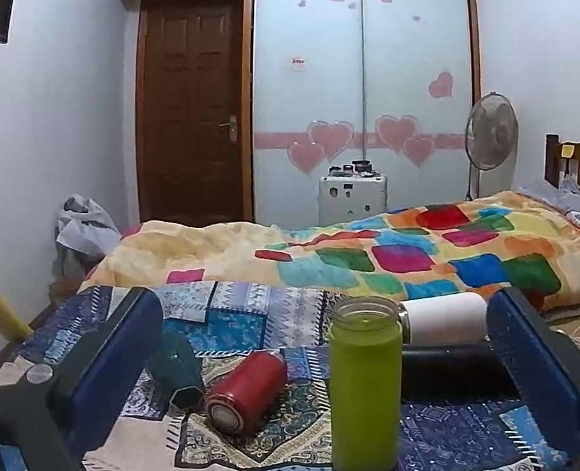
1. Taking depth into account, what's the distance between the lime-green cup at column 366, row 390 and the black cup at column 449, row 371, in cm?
18.2
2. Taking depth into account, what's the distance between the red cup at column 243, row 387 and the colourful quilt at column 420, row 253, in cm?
78.0
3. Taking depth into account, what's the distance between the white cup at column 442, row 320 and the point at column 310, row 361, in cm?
19.8
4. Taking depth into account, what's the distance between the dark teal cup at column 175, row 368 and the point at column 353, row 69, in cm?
219.3
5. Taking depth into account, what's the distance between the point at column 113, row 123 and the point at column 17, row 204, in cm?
135.2
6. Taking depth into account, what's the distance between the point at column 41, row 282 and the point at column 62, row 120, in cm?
85.0
